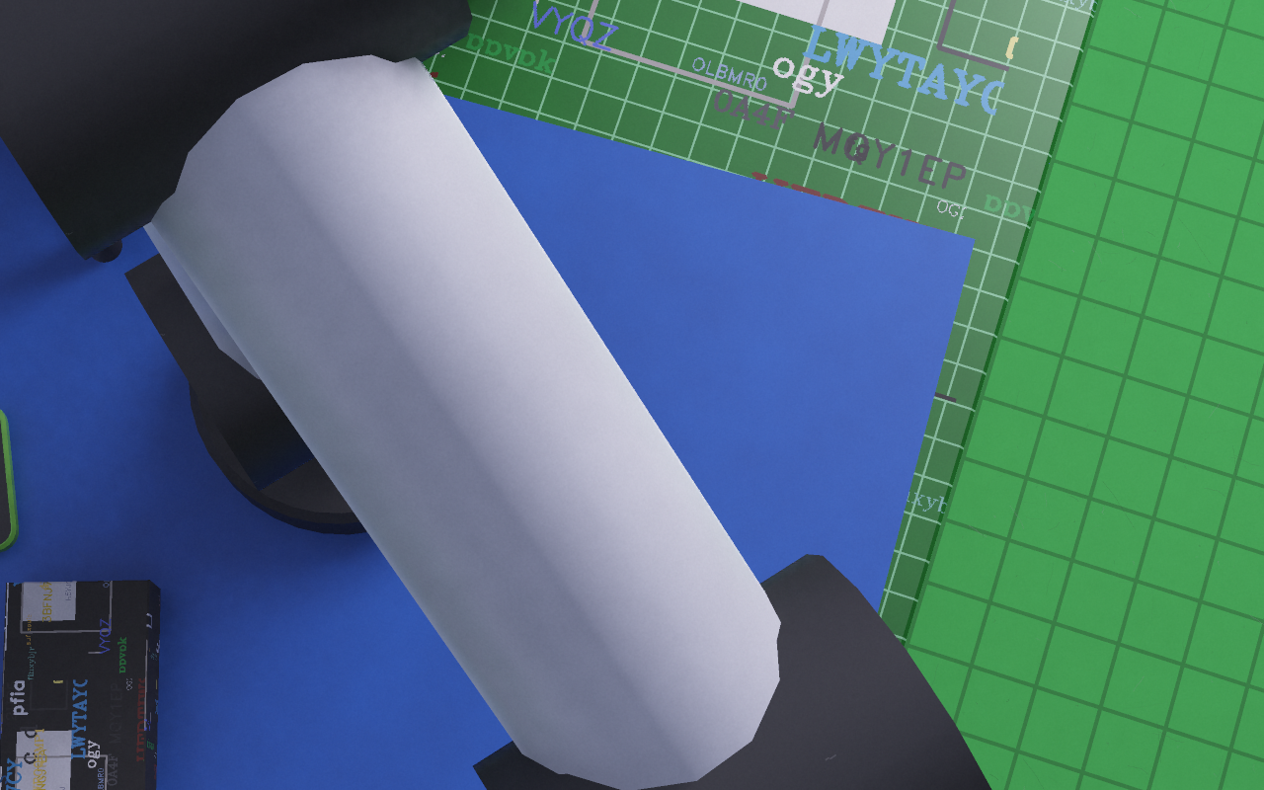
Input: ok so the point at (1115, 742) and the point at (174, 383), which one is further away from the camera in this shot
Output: the point at (1115, 742)
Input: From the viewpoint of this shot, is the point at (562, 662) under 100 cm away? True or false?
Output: true
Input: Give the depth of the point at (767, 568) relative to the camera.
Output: 110 cm
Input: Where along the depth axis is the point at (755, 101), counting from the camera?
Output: 115 cm
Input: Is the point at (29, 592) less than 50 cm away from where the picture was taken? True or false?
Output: false
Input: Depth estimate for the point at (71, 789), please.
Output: 105 cm
